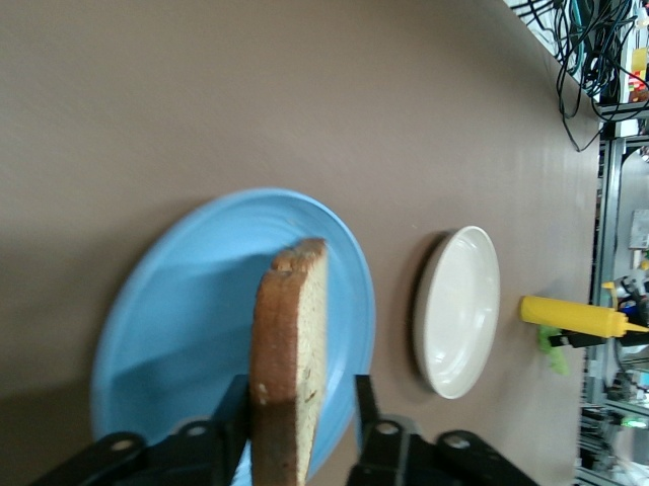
**A vertical line starts at the photo's centre and slides sideways. To reach a side edge without ever crossing the blue plate at (174,344), which way should it slide, left or right?
A. right
B. left**
A

**If you ran np.flipud on the photo, which side would the blue plate at (174,344) appear on, right or left?
A. right
B. left**
B

